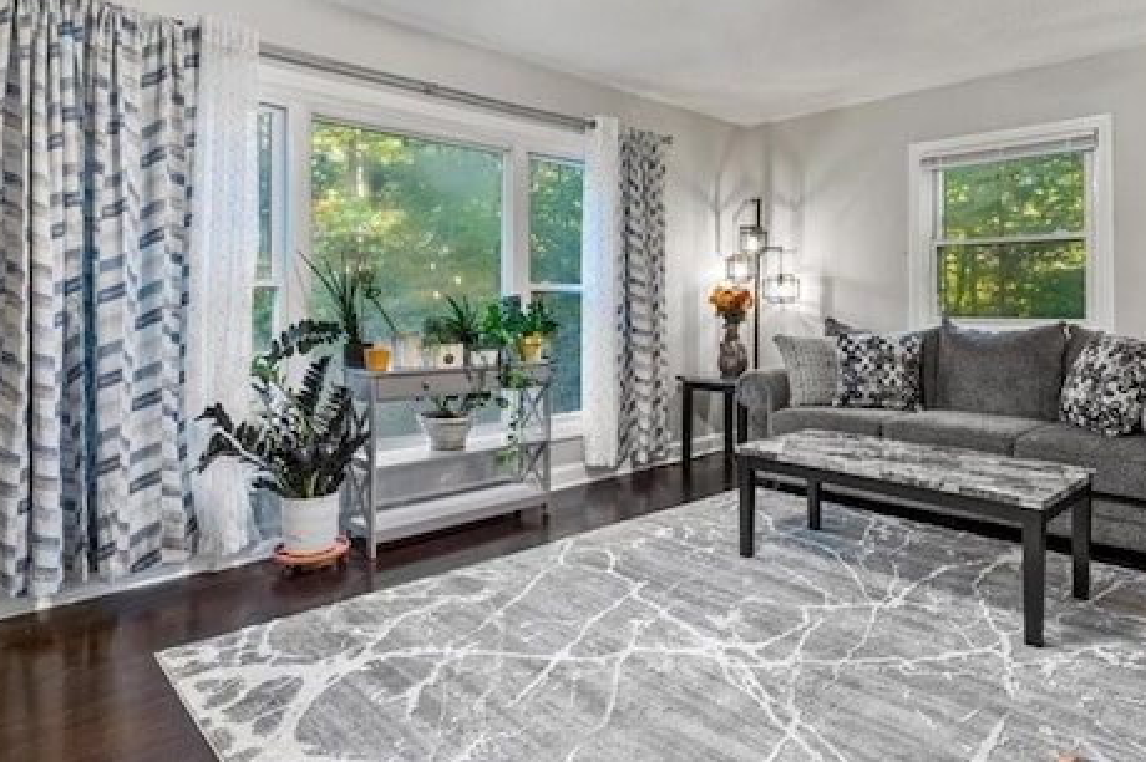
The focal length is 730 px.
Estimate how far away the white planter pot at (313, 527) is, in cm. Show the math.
Edge pixels: (310, 497), (310, 554)
Actual span: about 23.9 cm
Span in the image = 554 - 497 = 57 px
Distance from the camera = focal length * actual span / span in the image = 730 * 23.9 / 57 = 306.1 cm
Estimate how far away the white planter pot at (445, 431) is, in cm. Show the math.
Edge pixels: (419, 422), (472, 422)
Actual span: about 26.7 cm
Span in the image = 472 - 419 = 53 px
Distance from the camera = focal length * actual span / span in the image = 730 * 26.7 / 53 = 367.8 cm
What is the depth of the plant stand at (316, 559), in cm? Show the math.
Edge pixels: (272, 560), (350, 550)
Actual span: about 32.4 cm
Span in the image = sqrt((350 - 272)^2 + (560 - 550)^2) = 79 px
Distance from the camera = focal length * actual span / span in the image = 730 * 32.4 / 79 = 299.4 cm
